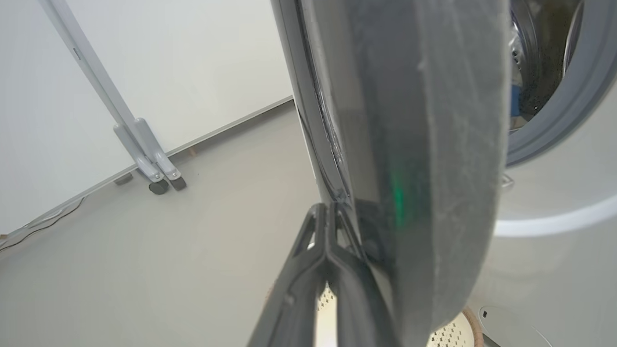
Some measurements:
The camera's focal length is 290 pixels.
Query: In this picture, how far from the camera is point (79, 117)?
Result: 962 mm
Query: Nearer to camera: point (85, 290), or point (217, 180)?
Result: point (85, 290)
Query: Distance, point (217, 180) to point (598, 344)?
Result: 1014 mm
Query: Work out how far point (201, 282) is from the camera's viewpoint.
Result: 692 mm
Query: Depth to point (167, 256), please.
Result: 789 mm
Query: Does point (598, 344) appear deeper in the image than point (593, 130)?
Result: yes
